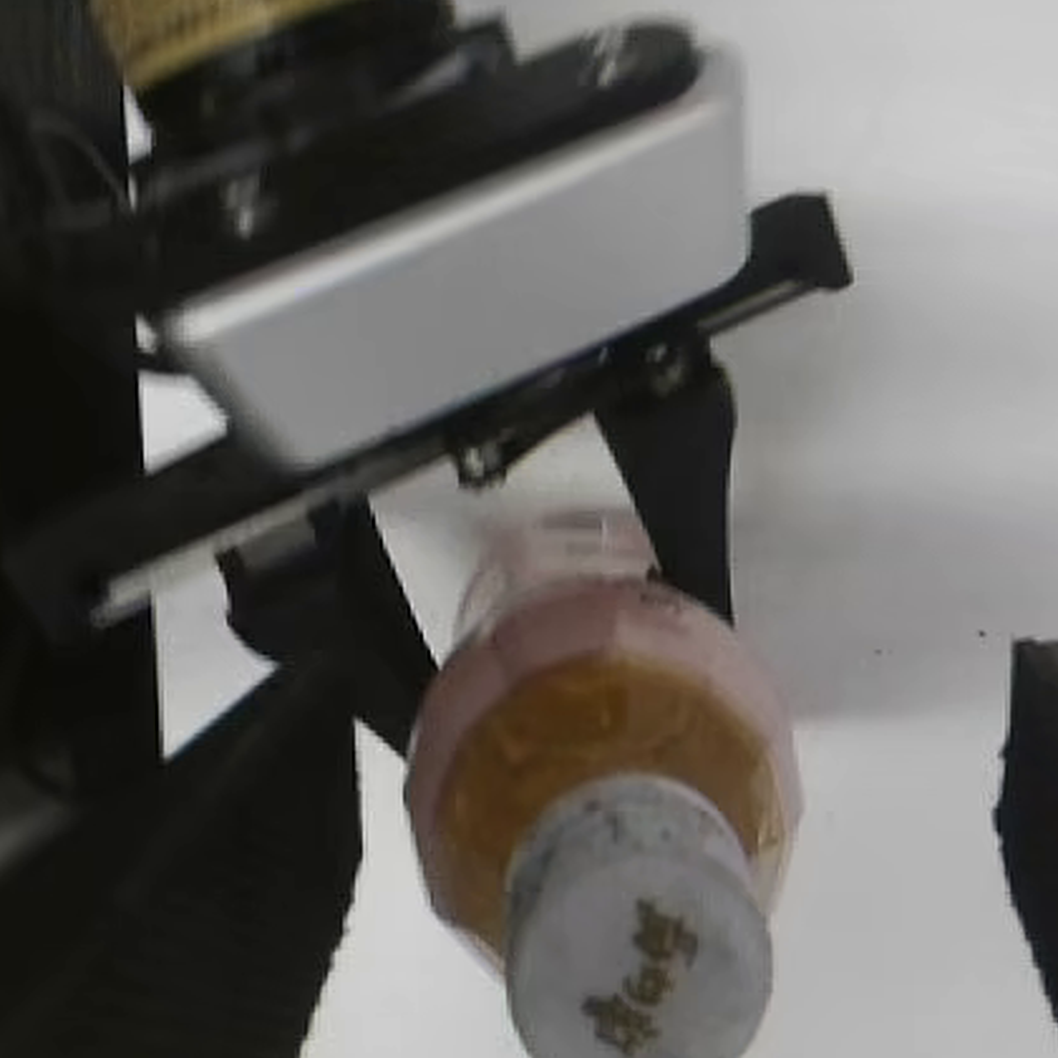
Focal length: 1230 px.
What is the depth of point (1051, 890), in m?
0.11
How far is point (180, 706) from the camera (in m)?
0.34
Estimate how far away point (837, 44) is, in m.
0.35
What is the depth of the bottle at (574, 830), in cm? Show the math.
Real size ≈ 5.8 cm
Endpoints: (442, 917), (774, 702)
Apparent size = √((774 − 442)² + (917 − 702)²) = 396 px
Distance = focal length × real size / apparent size = 1230 × 5.8 / 396 = 18.0 cm
